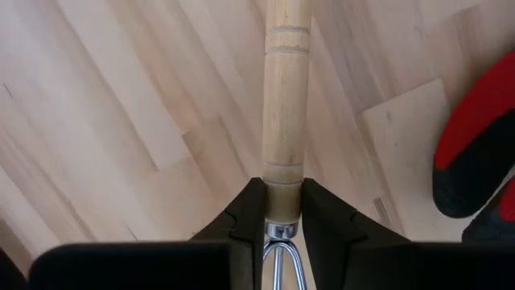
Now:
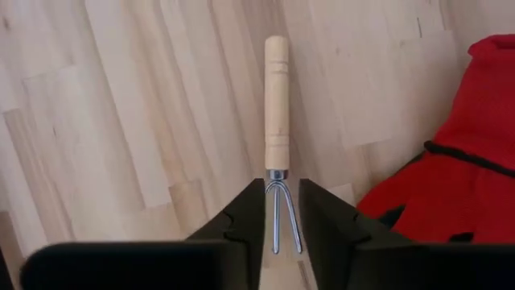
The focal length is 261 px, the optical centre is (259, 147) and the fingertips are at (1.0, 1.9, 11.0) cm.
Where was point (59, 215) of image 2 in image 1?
[56, 199]
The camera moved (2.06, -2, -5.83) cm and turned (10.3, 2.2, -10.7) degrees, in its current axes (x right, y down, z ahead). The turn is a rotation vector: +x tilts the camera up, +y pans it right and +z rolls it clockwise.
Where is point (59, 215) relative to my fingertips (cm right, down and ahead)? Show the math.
Match in image 1: (56, 199)
Lens distortion: small
Without the rotation = (56, 199) rotated by (-10.3, -2.2, 10.7) degrees = (19, 209)
Parallax in x = 19 − 59 = -40 px
Pixels from centre = 19 − 259 = -240 px
Depth = (focal length × move right − pixels from centre × move ahead) ÷ parallax = (261 × 2.06 − (-240) × (-5.83)) ÷ (-40) = (537.66 − 1399.2) ÷ (-40) = -861.54 ÷ (-40) = 21.5 cm
Right of the camera ≈ -16.6 cm
Down from the camera ≈ 5.7 cm
From the fingertips = (right, down, depth) − fingertips = (-16.6, 5.7, 21.5) − (1.0, 1.9, 11.0) = (-17.6, 3.8, 10.5) cm
If I closed now, would that point be between the fingertips? no
